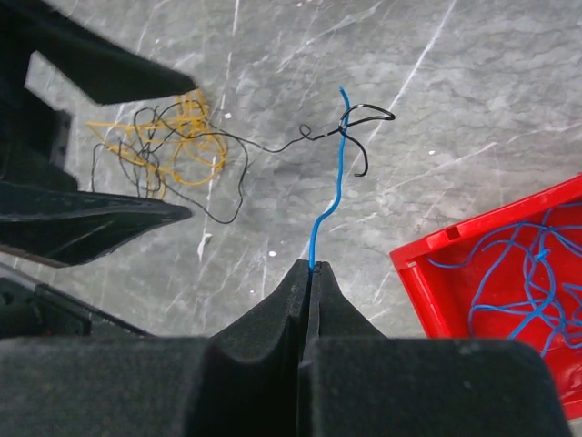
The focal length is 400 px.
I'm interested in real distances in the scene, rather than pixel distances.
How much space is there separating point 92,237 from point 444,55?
0.274 meters

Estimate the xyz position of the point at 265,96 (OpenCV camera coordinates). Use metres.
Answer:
(-0.023, -0.114, 0.374)

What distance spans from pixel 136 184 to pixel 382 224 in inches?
11.42

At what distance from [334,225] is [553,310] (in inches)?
7.07

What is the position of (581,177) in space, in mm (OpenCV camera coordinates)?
(151, -21, 190)

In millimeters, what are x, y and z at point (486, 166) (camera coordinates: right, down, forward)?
(147, -39, 282)

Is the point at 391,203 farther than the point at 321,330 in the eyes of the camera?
Yes

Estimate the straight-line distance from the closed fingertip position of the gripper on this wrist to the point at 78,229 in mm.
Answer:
147

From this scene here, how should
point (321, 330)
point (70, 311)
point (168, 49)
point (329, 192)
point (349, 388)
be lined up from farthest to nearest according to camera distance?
point (70, 311), point (168, 49), point (329, 192), point (321, 330), point (349, 388)

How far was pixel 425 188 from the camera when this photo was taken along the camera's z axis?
30.5 centimetres

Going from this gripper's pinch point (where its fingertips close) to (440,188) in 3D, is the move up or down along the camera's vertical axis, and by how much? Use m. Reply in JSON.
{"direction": "up", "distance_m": 0.041}

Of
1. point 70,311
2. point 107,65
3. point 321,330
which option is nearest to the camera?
point 321,330

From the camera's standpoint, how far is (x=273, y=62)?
368 millimetres

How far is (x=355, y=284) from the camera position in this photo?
0.340m

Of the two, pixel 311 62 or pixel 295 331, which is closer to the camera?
pixel 295 331

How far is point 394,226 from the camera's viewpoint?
0.320m

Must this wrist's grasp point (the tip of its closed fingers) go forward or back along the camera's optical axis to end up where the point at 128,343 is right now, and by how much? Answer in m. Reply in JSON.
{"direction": "back", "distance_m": 0.115}

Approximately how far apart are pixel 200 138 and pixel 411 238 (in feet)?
0.777

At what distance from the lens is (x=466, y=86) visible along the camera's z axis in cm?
28.6

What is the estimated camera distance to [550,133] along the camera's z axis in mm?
260

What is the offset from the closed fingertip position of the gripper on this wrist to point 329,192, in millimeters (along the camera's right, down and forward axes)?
(27, -41, 198)

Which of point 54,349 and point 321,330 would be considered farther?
point 321,330

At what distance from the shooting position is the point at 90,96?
278 mm

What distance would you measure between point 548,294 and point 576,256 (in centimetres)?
3.2

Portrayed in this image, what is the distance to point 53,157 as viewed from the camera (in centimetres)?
25.5

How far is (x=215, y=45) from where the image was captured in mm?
399

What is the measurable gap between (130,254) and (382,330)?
0.306m
